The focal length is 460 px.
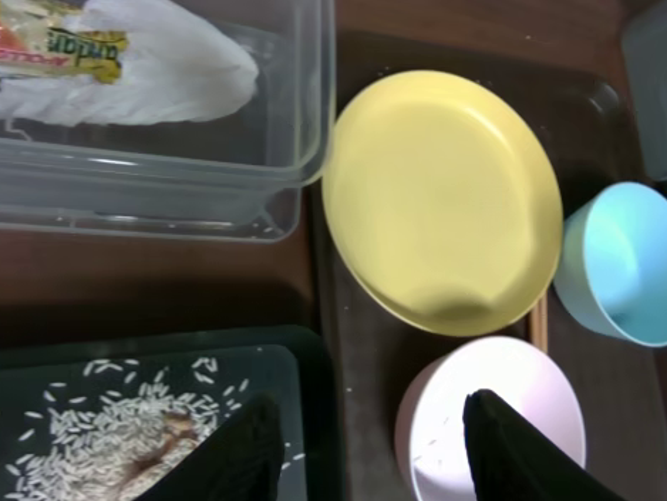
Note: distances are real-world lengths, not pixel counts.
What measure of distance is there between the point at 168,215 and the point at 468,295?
198mm

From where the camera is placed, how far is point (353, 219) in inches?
11.75

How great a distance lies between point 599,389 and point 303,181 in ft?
0.964

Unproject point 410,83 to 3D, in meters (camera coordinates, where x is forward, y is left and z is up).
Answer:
(0.318, -0.054, 0.116)

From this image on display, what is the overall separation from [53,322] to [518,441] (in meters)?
0.245

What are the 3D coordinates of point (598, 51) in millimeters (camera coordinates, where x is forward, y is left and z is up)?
(414, -249, 187)

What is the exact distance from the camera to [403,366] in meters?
0.294

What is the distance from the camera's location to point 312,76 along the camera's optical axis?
0.691 feet

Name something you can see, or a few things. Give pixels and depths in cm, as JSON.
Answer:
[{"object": "snack wrapper", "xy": [53, 51], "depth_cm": 24.0}]

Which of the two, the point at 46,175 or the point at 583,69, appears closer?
the point at 46,175

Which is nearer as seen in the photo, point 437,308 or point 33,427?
point 33,427

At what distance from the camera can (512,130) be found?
1.110ft

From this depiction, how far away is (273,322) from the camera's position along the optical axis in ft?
0.908

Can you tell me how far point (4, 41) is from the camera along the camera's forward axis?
24.2 centimetres

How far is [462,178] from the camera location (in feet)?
1.099

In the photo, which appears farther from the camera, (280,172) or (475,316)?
(475,316)

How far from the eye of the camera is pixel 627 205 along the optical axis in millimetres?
345

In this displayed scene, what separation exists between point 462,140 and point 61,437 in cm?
30.6
